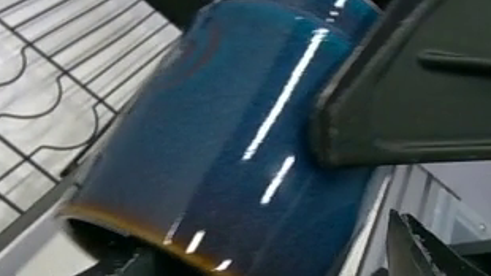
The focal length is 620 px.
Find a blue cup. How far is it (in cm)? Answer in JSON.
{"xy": [206, 175], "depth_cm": 12.2}
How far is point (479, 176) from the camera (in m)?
0.741
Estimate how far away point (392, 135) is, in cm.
13.8
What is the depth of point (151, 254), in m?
0.119
